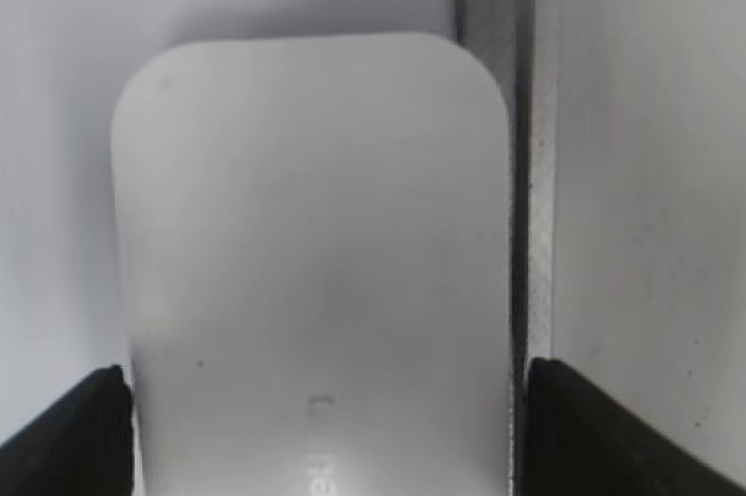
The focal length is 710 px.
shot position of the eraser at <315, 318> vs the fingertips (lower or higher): higher
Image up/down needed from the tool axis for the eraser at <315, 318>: up
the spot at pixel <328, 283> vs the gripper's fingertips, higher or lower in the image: higher
